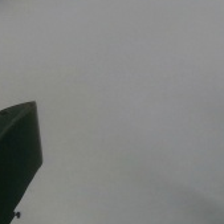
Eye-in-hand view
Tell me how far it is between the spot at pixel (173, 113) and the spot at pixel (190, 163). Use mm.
40 millimetres
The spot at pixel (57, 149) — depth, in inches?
7.5 inches
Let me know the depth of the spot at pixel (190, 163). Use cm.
16.1 centimetres
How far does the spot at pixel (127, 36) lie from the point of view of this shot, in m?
0.266 metres
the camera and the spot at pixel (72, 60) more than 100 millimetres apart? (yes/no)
yes
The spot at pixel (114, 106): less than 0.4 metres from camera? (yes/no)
yes
